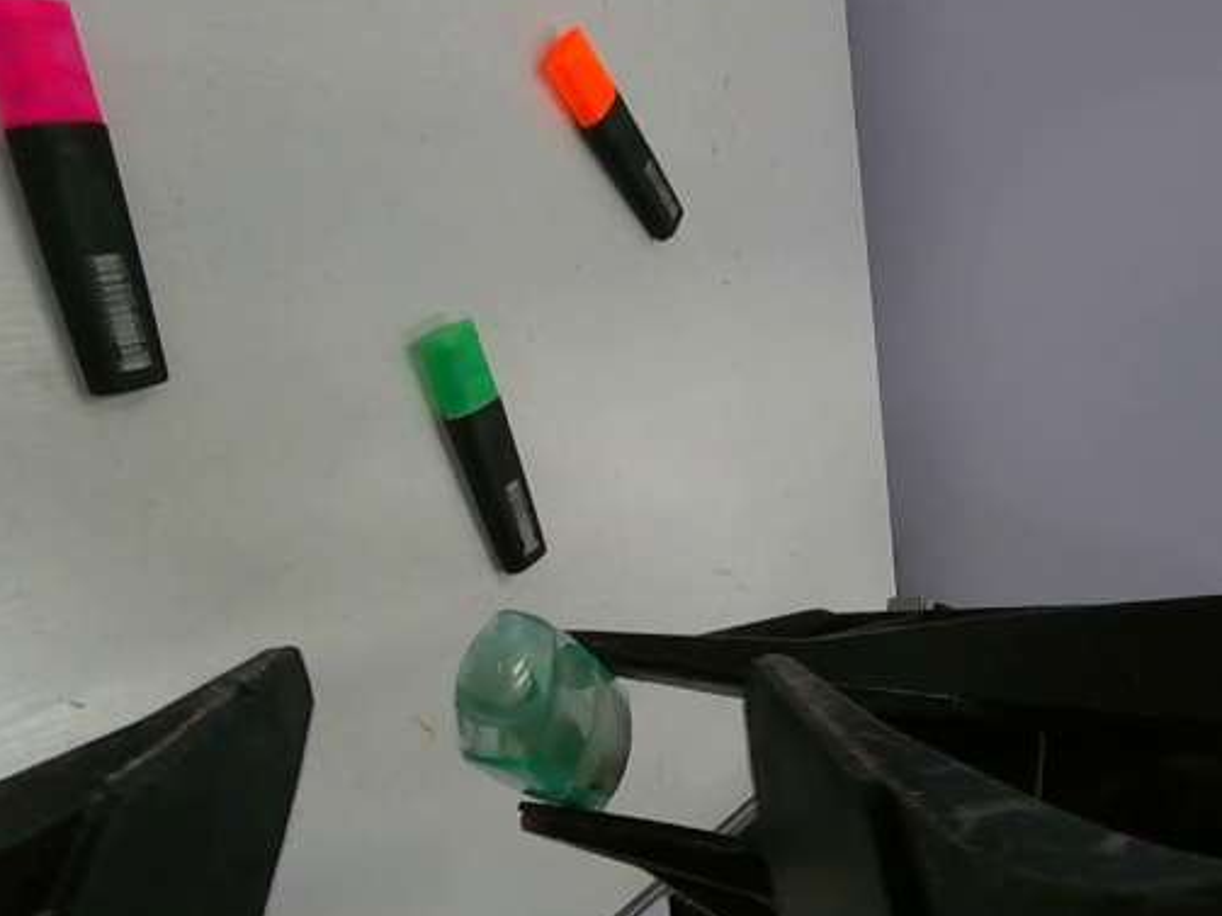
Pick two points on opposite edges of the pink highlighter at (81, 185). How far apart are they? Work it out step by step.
Real span ≈ 2.6 cm
Opposite edges: (24, 202), (120, 174)
Span in the image = √((120 - 24)² + (202 - 174)²) = 100 px
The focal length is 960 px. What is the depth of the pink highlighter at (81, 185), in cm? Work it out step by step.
Depth = focal length × real span / span in the image = 960 × 2.6 / 100 = 25.0 cm
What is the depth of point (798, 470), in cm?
60.0
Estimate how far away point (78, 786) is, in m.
0.090
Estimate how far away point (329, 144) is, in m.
0.337
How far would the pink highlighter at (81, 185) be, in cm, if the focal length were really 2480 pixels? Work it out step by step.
Depth = focal length × real span / span in the image = 2480 × 2.6 / 100 = 64.5 cm
